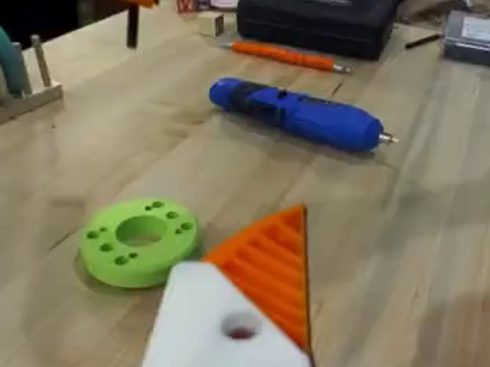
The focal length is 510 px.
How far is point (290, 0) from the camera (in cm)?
80.7
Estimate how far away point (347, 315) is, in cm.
37.1
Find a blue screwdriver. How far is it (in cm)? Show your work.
Pixel: (299, 113)
Endpoints: (209, 89), (392, 140)
Size in the image = sqrt((392 - 209)^2 + (140 - 89)^2) = 190 px
Physical size: about 22.1 cm
Distance from the camera = focal length * physical size / size in the image = 510 * 22.1 / 190 = 59.3 cm
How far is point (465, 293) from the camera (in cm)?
39.9
